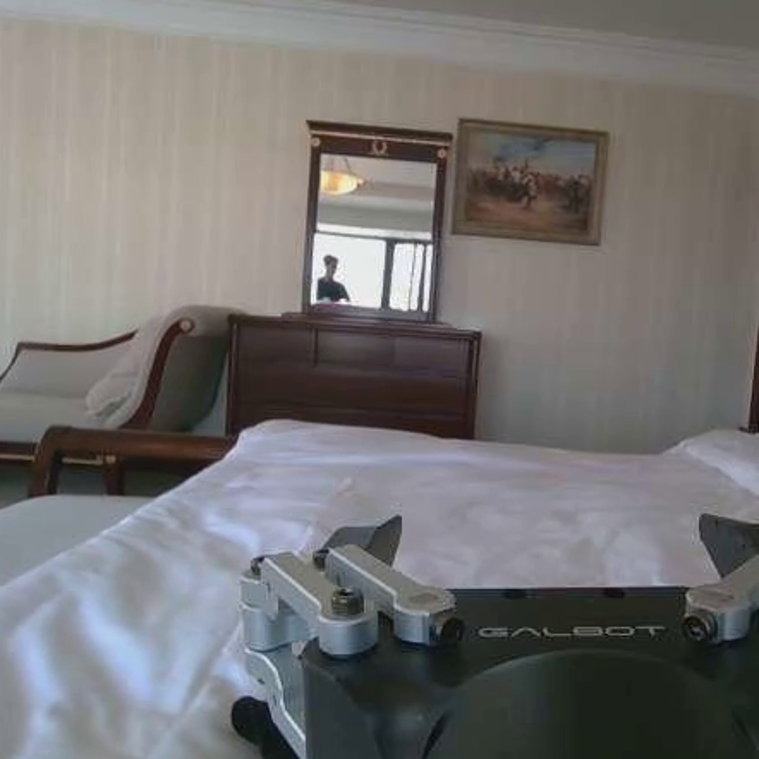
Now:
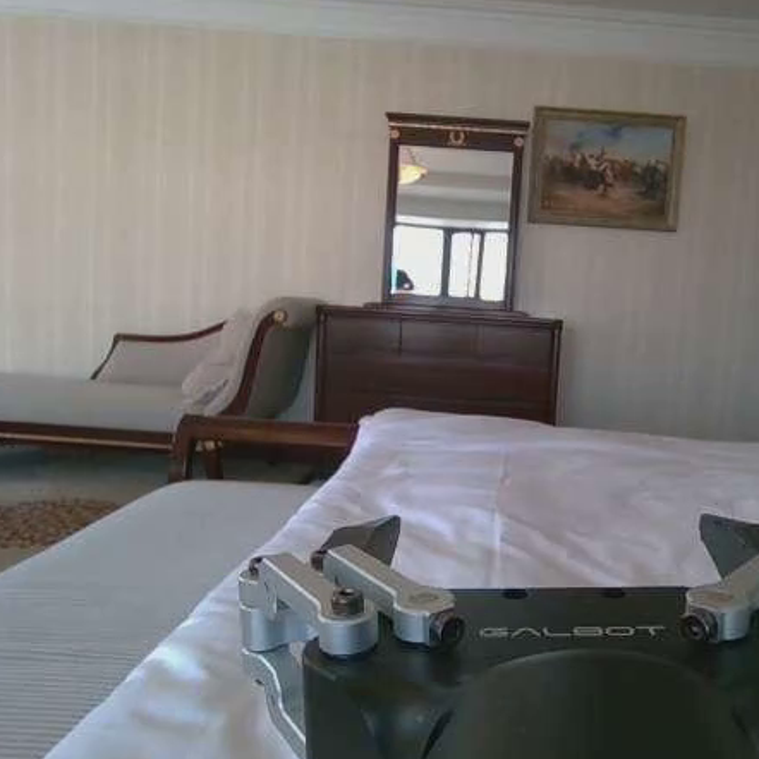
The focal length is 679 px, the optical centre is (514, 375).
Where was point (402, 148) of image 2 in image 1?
[324, 157]
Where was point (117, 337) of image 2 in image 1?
[20, 345]
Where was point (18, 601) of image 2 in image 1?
out of view
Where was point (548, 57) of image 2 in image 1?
[472, 70]
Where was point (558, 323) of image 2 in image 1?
[477, 335]
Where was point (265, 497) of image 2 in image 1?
[126, 511]
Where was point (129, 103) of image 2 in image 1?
[36, 103]
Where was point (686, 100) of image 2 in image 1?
[609, 116]
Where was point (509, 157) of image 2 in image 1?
[432, 168]
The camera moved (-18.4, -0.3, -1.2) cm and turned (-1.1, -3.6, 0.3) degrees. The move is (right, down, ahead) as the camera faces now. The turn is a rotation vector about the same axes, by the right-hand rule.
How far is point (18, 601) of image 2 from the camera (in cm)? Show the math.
In image 1: out of view, so can't triangulate
Depth ≈ 96.8 cm
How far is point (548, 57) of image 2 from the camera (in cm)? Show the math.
In image 1: (472, 70)
Lens distortion: small
Corrected for the turn = (472, 70) rotated by (1.1, 3.6, -0.3) degrees = (513, 55)
Disparity in x = 513 - 548 = -35 px
Pixels from centre = 513 - 514 = -1 px
Depth = (focal length · move right - pixels from centre · move ahead) / disparity = (679 · (-18.4) - (-1) · (-1.2)) / (-35) = (-12493.6 - 1.2) / (-35) = -12494.8 / (-35) = 357.0 cm
